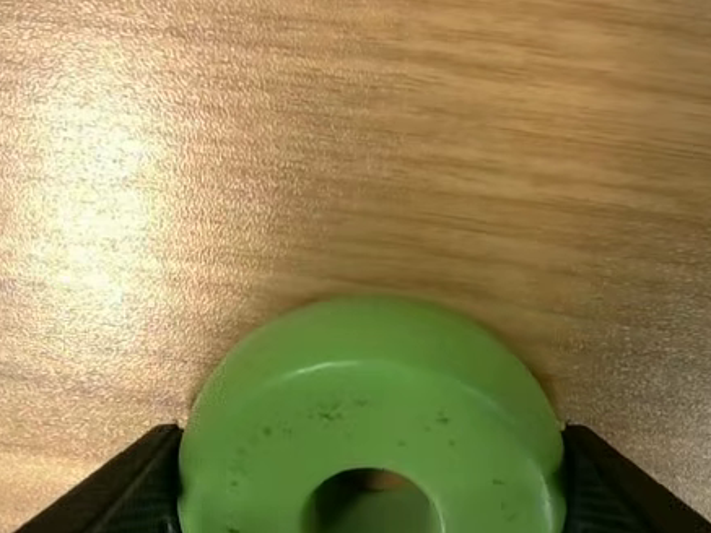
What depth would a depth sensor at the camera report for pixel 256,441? 8.2cm
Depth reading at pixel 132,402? 10.2cm
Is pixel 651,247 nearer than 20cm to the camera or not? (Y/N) Y
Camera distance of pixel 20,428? 10.5cm
